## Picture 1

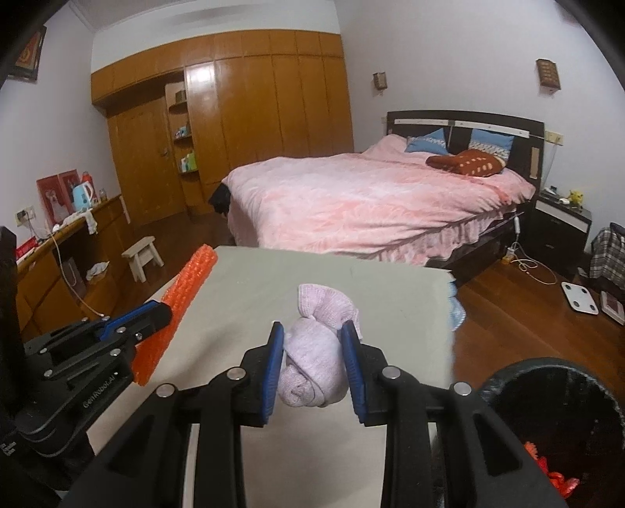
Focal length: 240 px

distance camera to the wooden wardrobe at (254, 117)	266.6 cm
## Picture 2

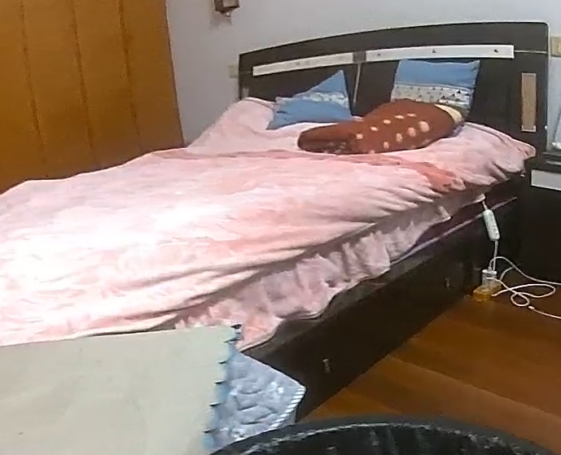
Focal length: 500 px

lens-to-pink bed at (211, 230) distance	104.4 cm
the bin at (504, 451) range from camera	31.3 cm
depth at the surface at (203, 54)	357.1 cm
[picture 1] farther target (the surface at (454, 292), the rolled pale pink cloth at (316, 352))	the surface at (454, 292)
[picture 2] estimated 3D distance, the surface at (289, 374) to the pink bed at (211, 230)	36.4 cm
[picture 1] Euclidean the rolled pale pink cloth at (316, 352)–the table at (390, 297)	30.2 cm
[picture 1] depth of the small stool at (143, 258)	158.9 cm
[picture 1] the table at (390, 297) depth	38.0 cm
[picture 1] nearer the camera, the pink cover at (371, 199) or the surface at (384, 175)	the pink cover at (371, 199)
